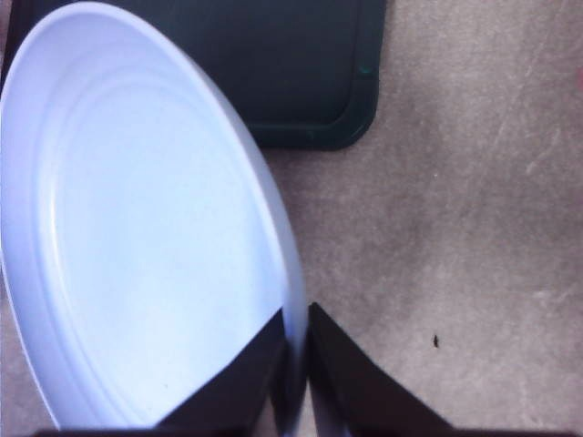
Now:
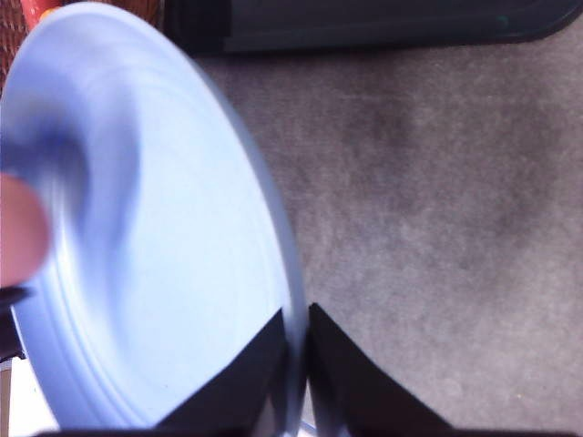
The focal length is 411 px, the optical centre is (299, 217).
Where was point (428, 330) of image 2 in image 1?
hidden
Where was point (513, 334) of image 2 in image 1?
hidden
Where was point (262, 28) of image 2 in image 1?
hidden
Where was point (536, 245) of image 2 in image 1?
[346, 312]
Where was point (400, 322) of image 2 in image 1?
hidden
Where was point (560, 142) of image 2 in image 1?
[357, 229]
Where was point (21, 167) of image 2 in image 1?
out of view
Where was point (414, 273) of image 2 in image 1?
hidden
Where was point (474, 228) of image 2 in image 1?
hidden
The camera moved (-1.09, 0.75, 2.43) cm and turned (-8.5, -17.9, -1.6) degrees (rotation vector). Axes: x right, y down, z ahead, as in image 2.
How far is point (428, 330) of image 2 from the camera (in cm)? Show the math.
Same point in image 1: hidden, so can't triangulate
Depth by eye ≈ 19.8 cm
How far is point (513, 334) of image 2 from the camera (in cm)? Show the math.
Same point in image 1: hidden, so can't triangulate
Depth by eye ≈ 17.6 cm
